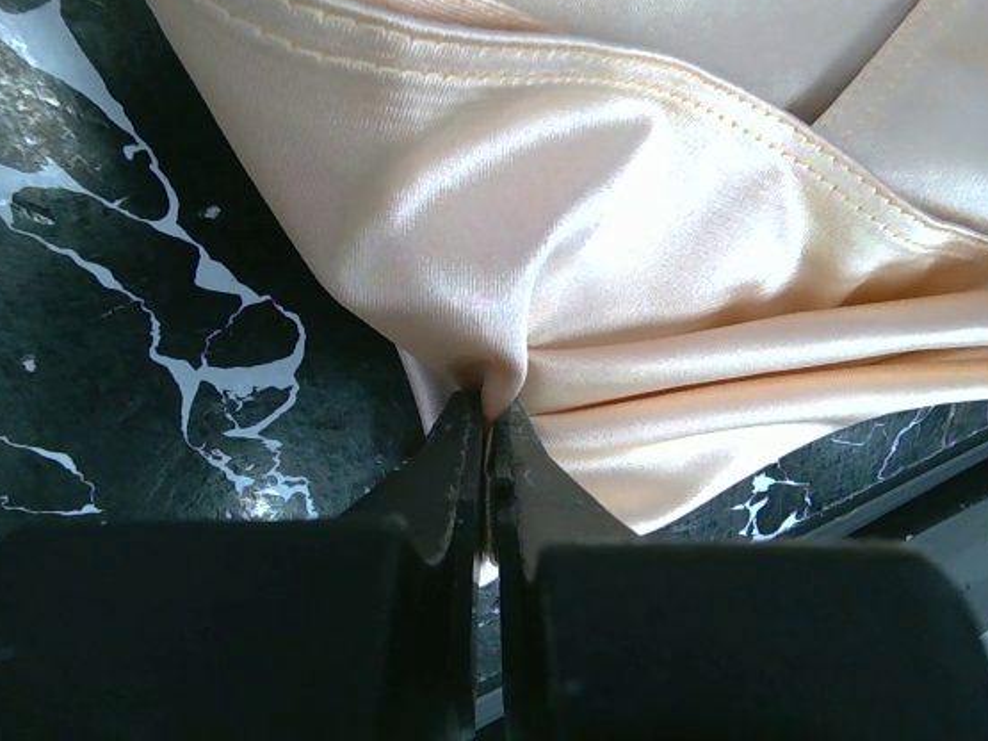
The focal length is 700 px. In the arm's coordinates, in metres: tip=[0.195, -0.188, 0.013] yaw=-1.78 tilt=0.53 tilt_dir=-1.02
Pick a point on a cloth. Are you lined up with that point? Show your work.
Cloth: pixel (510, 157)
Spot straight below the gripper: (487, 400)
Error right in the image: about 0.001 m
Error up in the image: about 0.055 m
Image right, in the arm's axes = (cos(yaw), sin(yaw)) = (cos(-1.78), sin(-1.78)) = (-0.208, -0.978)
Image up, in the arm's axes = (-sin(yaw), cos(yaw)) = (0.978, -0.208)
Move = error right * image right + error up * image up = 0.001 * (-0.208, -0.978) + 0.055 * (0.978, -0.208) = (0.054, -0.012) m
Goal = tip + move = (0.195, -0.188) + (0.054, -0.012) = (0.249, -0.200) m
Length of the move = sqrt(0.054^2 + (-0.012)^2) = 0.055 m
Lined up (within 0.02 m)? 0.055 >= 0.02, so no
